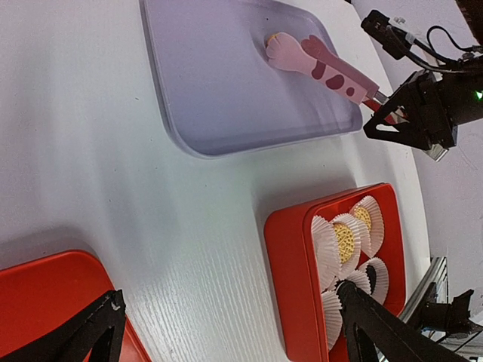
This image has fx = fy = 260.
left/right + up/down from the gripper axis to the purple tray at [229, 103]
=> It's 0.6 centimeters to the left and 4.7 centimeters up.
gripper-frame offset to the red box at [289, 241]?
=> The fingertips will meet the red box at [289, 241] after a gripper-frame move of 4.8 centimeters to the right, 5.6 centimeters down and 11.0 centimeters forward.
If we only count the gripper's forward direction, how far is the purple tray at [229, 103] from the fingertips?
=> Around 19.5 centimeters forward.
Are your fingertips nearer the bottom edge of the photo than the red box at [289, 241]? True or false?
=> True.
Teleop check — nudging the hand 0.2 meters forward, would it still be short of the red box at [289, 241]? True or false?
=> False
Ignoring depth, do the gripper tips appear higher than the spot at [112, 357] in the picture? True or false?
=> True.
